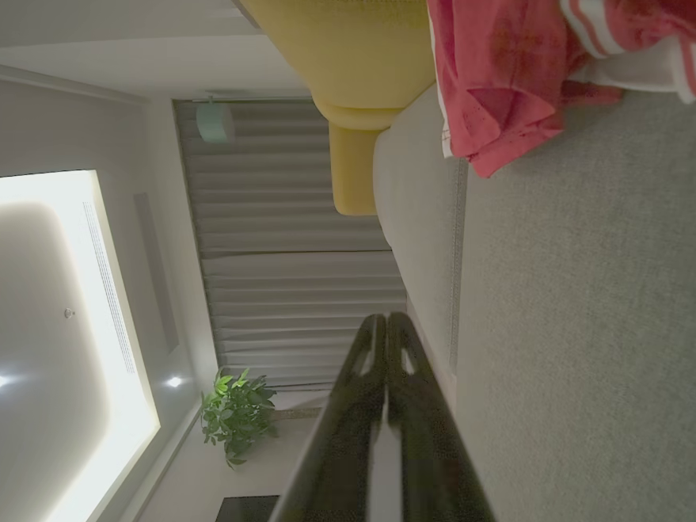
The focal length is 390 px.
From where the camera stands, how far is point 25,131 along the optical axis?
2451 mm

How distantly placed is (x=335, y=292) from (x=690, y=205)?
398.4cm

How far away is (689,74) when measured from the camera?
118 millimetres

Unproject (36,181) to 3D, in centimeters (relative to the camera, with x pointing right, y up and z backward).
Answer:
(-184.7, 46.6, -247.8)

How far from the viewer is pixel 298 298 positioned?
13.429ft

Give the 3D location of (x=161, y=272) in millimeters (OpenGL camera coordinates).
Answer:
(-1791, -123, -3917)

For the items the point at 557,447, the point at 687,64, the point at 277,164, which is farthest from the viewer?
the point at 277,164

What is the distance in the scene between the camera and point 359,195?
301.4 cm

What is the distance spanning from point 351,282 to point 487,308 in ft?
12.325

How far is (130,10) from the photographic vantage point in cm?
174.7

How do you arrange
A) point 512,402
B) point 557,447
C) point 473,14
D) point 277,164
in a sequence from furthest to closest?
point 277,164
point 512,402
point 557,447
point 473,14

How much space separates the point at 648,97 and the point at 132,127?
4100mm

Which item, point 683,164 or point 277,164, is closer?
point 683,164

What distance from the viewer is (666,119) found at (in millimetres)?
134

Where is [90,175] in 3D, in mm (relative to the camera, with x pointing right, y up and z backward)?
(-1812, 598, -2944)

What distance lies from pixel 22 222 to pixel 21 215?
0.036 metres

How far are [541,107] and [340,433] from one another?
0.148m

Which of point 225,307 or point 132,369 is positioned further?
point 225,307

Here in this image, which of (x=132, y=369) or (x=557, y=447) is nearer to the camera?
(x=557, y=447)

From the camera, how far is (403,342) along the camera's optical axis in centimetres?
8.8

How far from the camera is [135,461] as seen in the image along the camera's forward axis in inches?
124.06

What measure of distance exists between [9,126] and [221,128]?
1356 millimetres

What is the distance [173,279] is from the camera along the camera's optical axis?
13.110 feet
